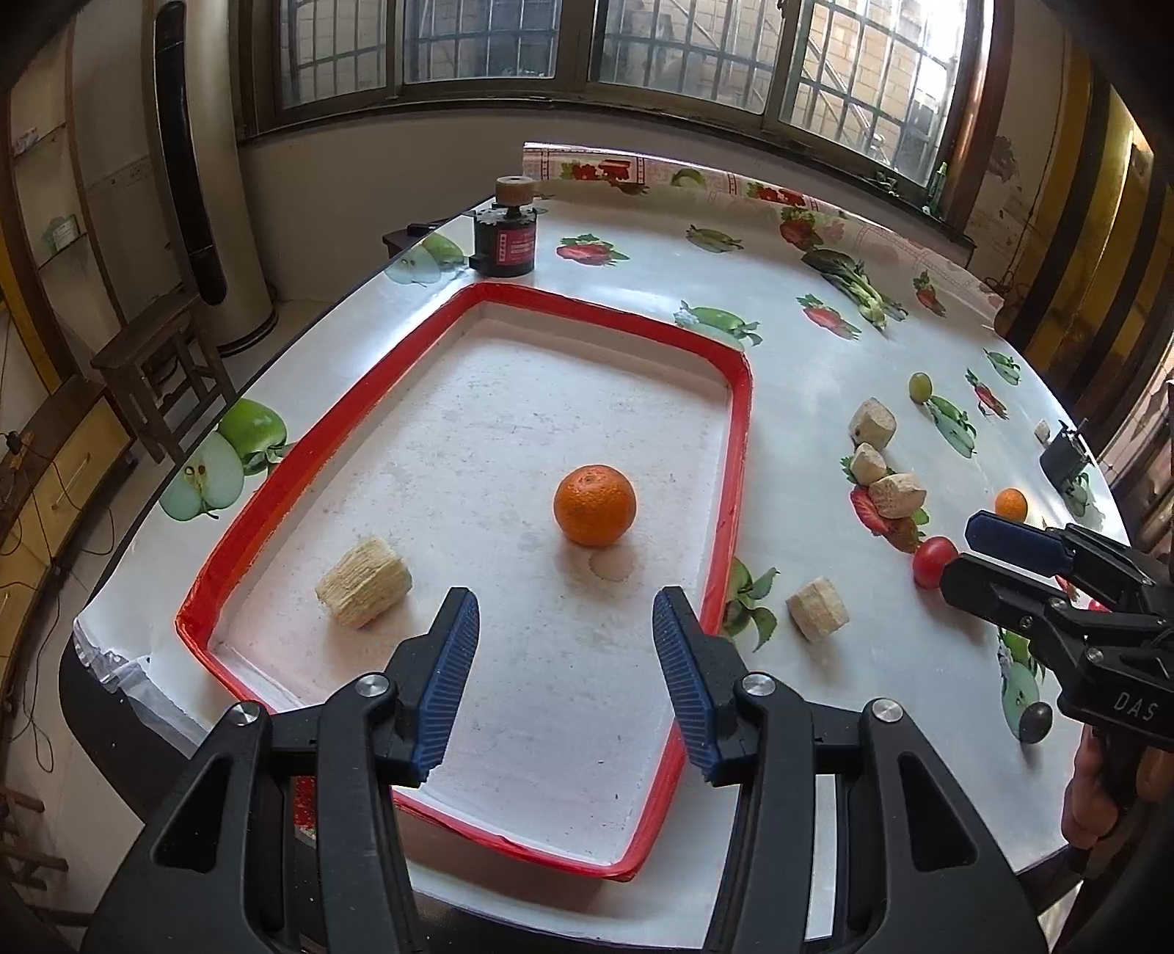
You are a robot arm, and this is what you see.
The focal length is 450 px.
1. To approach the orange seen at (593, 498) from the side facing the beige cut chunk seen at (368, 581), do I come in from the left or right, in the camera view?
Left
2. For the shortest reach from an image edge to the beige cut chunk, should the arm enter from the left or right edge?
Left
